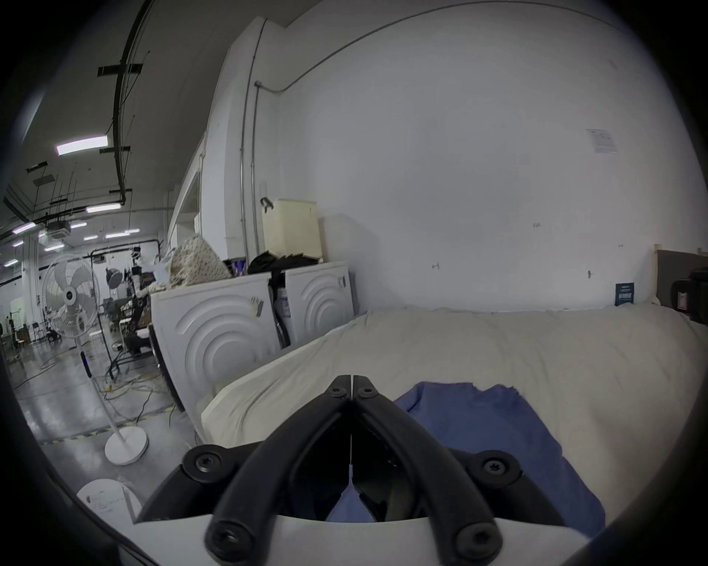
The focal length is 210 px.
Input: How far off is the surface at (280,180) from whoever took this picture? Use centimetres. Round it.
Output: 199
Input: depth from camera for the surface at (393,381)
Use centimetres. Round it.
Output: 53
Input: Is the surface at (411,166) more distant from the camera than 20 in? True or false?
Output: true
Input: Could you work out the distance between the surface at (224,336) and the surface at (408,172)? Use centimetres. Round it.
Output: 139
